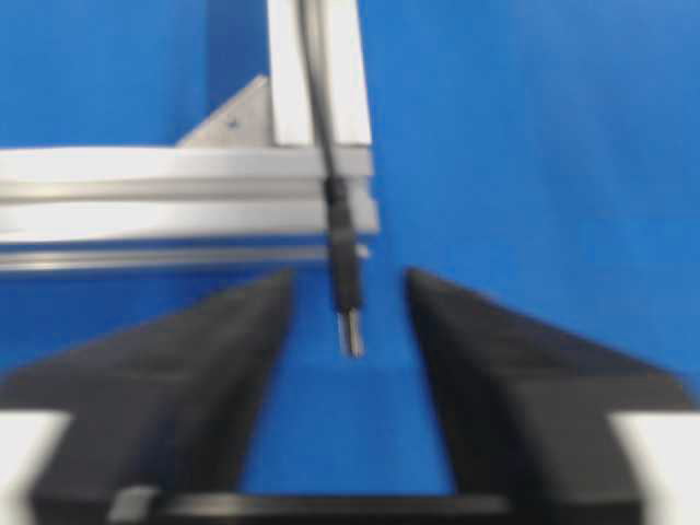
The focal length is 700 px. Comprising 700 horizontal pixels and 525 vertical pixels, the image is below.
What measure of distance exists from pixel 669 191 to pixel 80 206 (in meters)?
0.20

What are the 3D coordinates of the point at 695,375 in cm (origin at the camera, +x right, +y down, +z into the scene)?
(11.7, 3.9, 22.6)

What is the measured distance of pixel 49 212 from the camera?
0.20m

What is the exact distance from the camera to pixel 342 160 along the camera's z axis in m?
0.21

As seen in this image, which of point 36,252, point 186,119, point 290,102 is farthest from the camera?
point 186,119

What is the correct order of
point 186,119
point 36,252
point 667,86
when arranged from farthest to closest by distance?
1. point 667,86
2. point 186,119
3. point 36,252

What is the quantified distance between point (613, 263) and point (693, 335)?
0.04 m

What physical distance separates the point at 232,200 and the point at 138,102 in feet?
0.20

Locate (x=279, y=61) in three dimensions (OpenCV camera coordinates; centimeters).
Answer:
(-1.9, -6.4, 22.6)

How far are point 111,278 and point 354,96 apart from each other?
0.315 feet

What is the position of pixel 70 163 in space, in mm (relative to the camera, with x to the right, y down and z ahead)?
(-77, -27, 200)

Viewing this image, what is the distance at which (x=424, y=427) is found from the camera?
0.685 feet

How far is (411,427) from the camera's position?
208mm

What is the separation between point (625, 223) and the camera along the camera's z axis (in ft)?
0.81

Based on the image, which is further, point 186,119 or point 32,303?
point 186,119

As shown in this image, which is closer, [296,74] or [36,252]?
[36,252]

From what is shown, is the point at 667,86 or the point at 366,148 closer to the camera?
the point at 366,148

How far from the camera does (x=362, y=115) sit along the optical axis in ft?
0.73

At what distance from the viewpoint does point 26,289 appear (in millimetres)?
211

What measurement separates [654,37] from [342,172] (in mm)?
166

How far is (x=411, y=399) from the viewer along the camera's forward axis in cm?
21.1

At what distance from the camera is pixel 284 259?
0.22 metres

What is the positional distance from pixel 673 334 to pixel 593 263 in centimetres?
3.5
